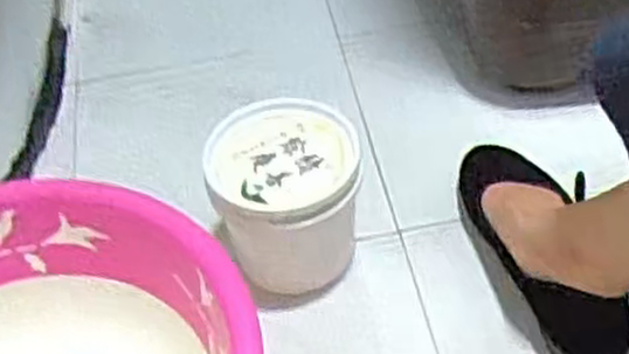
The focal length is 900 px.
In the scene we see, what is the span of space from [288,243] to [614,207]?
0.911ft

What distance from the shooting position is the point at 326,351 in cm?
74.6

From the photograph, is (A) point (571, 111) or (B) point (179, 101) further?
(B) point (179, 101)

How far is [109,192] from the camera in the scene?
706 millimetres

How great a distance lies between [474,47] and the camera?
951 millimetres

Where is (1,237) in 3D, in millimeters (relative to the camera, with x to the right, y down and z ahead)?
(-247, 48, 718)

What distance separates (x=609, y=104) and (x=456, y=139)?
379 mm

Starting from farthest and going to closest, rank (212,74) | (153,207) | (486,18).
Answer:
(212,74), (486,18), (153,207)

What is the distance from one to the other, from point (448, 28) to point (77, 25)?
1.450 feet

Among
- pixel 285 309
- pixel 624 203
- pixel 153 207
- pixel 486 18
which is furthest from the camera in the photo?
pixel 486 18

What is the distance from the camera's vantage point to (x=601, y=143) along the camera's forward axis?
2.806 feet

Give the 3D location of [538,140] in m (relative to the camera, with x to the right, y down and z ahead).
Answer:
(0.222, -0.036, 0.891)

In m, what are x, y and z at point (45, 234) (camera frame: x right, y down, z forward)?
(-0.215, 0.046, 0.726)

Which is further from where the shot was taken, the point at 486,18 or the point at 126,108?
the point at 126,108

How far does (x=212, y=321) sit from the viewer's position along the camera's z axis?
0.660 metres

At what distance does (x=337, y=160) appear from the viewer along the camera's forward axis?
2.401 feet

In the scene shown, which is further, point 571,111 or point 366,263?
point 571,111

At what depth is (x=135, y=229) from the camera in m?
0.709

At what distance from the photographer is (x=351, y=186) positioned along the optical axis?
712 mm

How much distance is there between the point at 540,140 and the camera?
889 mm

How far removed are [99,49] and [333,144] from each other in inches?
16.32
